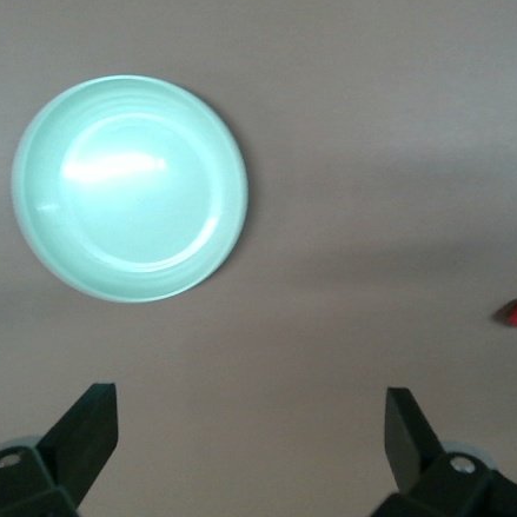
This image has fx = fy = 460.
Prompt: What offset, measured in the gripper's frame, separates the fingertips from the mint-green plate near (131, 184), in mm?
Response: Left 127 millimetres, up 90 millimetres and forward 263 millimetres

